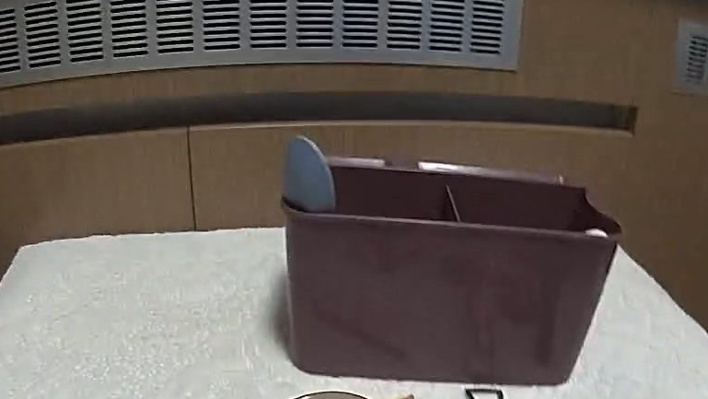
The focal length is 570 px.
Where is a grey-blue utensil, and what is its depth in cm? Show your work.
Pixel: (310, 175)
Edges: (308, 138), (308, 213)
Span in the image = 213 - 138 = 75 px
Physical span ≈ 3.8 cm
Distance from the camera = focal length × physical span / span in the image = 570 × 3.8 / 75 = 28.9 cm
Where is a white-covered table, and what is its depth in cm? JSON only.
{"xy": [135, 355], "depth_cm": 34.2}
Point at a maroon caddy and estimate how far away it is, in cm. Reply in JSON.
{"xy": [448, 281], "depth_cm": 29.2}
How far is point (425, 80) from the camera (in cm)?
46.2
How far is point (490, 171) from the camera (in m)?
0.348
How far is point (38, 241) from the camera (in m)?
0.481
